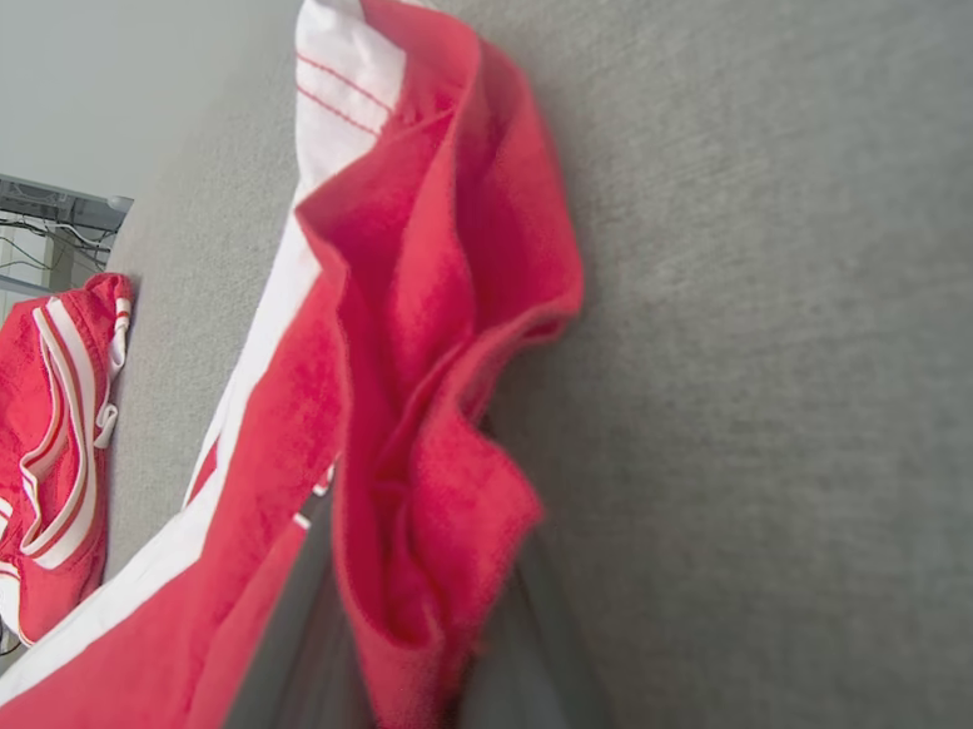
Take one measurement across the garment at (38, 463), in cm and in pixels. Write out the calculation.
Physical span ≈ 18.9 cm
Endpoints: (20, 638), (57, 296)
Span in the image = √((57 - 20)² + (638 - 296)²) = 344 px
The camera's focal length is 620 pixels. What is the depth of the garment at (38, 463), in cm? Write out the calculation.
Distance = focal length · physical span / span in the image = 620 · 18.9 / 344 = 34.1 cm
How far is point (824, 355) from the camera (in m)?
0.06
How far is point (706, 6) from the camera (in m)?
0.08
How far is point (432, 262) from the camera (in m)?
0.09
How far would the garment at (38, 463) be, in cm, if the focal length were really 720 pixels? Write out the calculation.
Distance = focal length · physical span / span in the image = 720 · 18.9 / 344 = 39.6 cm
